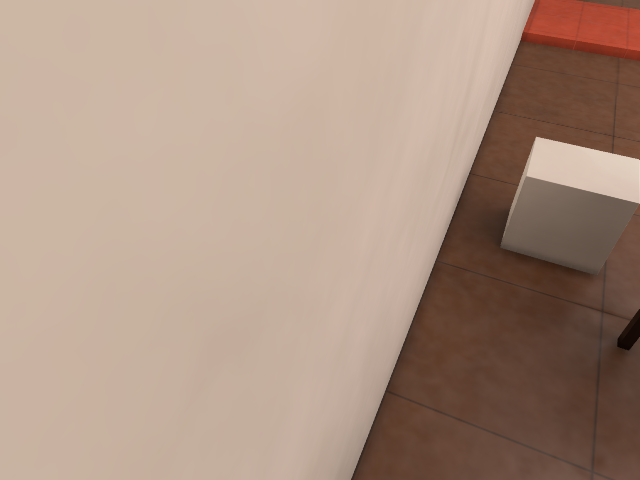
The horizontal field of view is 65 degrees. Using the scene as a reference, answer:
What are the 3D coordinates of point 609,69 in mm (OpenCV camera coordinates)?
(1463, -862, 2550)

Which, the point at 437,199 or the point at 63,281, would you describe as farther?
the point at 437,199

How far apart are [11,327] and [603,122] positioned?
8.238 feet

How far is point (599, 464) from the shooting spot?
1175 millimetres

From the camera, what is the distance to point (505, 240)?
64.53 inches

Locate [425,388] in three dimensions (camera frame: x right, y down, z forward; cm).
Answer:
(27.4, 38.6, 131.1)

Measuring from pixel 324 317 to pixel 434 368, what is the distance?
97.5 cm

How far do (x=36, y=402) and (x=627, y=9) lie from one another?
12.065 feet

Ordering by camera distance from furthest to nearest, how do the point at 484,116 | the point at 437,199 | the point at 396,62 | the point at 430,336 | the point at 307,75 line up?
the point at 484,116
the point at 430,336
the point at 437,199
the point at 396,62
the point at 307,75

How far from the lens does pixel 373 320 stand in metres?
0.758

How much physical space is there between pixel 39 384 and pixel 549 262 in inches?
66.28

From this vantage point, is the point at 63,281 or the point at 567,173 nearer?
the point at 63,281

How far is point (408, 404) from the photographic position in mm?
1280

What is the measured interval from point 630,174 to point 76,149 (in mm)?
1642

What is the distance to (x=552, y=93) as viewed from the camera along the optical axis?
2382 millimetres

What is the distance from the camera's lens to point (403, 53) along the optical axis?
45.3cm

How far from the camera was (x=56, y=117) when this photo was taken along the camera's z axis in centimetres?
13.2

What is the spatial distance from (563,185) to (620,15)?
7.027 ft

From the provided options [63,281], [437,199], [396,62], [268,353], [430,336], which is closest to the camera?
[63,281]

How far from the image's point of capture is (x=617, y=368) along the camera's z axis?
1352 mm

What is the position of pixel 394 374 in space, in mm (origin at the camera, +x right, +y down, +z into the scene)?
(198, 357, 1340)

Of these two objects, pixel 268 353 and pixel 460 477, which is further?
pixel 460 477

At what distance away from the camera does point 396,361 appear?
1.368 meters
